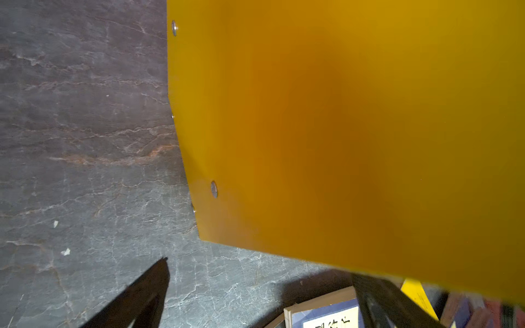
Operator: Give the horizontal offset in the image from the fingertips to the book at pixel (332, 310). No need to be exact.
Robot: right by 10 centimetres
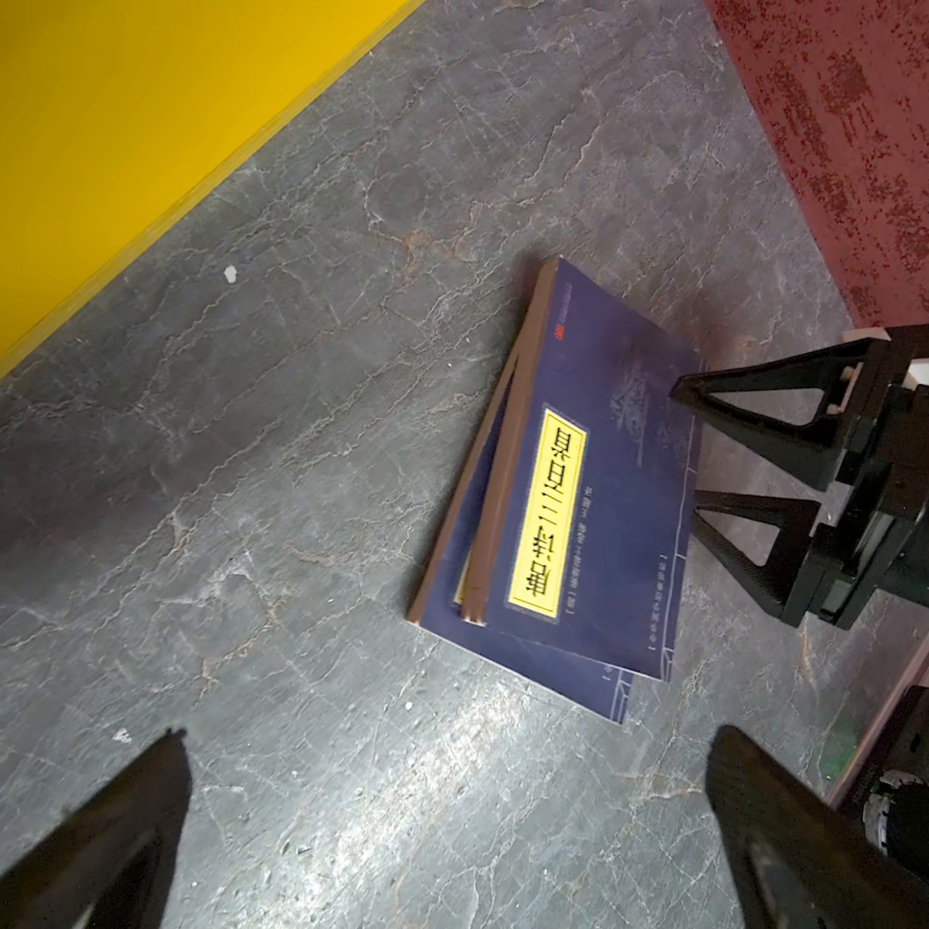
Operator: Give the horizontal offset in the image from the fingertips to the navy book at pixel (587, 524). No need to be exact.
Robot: right by 7 centimetres
